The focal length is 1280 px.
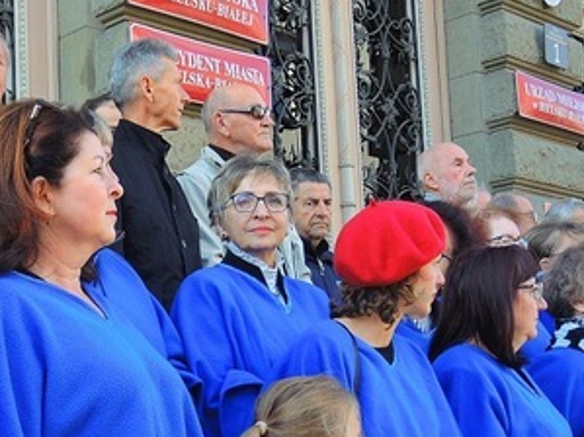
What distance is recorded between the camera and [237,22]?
21.9 feet

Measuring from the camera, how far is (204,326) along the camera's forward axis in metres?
3.40

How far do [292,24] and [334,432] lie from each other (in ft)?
17.4

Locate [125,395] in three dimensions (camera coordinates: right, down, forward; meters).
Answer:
(-0.30, 0.33, 2.33)

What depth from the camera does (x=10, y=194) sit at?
2.55m

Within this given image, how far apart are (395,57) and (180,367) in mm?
5937

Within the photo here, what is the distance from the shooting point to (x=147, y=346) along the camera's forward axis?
2.58 m

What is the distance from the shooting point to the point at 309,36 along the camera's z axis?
8.06 meters

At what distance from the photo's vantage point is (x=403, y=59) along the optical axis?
9.02 meters

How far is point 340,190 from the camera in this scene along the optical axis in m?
8.08

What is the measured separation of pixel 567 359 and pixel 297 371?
1.25 m

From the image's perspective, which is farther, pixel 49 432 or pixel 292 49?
pixel 292 49

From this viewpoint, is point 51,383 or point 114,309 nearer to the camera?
point 51,383

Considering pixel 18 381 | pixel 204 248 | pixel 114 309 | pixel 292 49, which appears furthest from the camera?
pixel 292 49

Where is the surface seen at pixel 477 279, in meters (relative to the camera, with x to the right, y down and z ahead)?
(0.53, 0.18, 3.80)

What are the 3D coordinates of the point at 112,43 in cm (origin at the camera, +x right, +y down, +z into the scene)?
(-86, -84, 615)

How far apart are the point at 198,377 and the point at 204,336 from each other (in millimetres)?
132

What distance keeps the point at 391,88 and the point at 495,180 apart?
95 centimetres

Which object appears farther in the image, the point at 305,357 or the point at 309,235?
the point at 309,235

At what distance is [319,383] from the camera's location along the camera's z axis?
301 centimetres

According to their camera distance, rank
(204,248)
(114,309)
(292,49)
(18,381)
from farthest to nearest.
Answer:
(292,49) → (204,248) → (114,309) → (18,381)

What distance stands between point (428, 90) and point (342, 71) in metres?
1.05

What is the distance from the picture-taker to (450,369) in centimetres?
373
